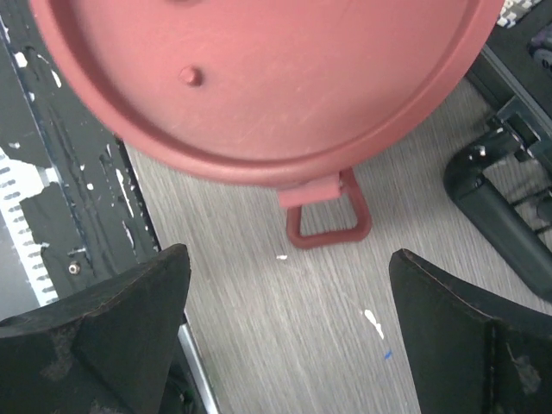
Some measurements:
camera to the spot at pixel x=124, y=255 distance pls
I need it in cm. 32.1 centimetres
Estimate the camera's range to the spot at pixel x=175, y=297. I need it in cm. 13.4 centimetres
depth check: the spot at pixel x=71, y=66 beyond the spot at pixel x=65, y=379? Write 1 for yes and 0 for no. 1
